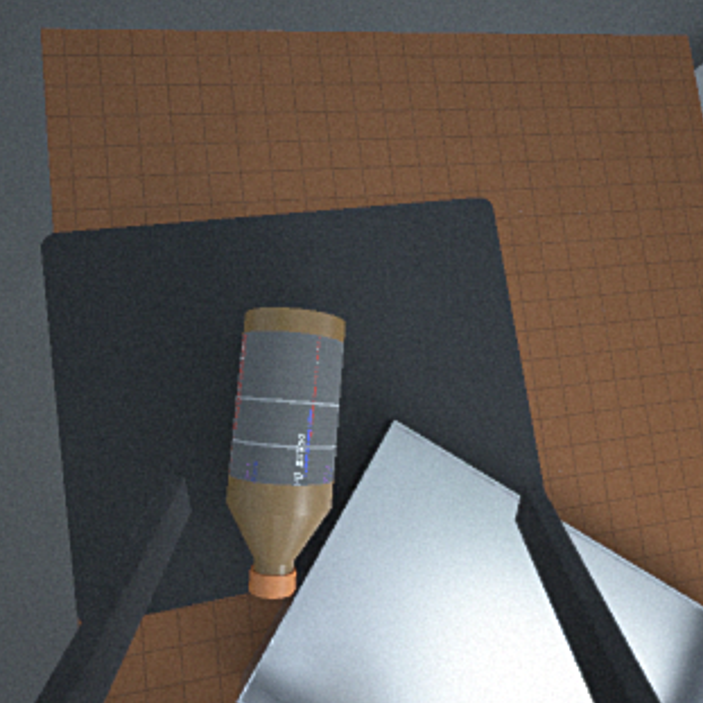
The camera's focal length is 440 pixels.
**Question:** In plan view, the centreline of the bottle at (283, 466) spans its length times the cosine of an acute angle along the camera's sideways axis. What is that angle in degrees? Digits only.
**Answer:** 86

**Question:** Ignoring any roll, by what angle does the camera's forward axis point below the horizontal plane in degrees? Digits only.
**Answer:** 78

